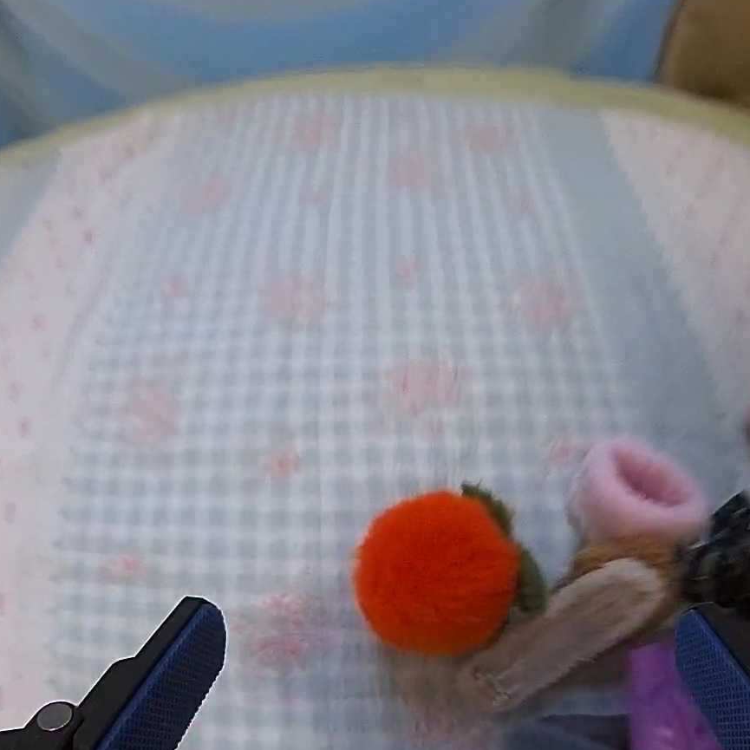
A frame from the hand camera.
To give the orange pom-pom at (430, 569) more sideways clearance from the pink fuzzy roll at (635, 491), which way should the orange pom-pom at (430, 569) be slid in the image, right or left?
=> left
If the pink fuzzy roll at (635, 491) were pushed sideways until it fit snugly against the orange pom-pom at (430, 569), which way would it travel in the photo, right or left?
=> left
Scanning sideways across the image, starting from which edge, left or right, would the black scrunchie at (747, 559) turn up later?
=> left
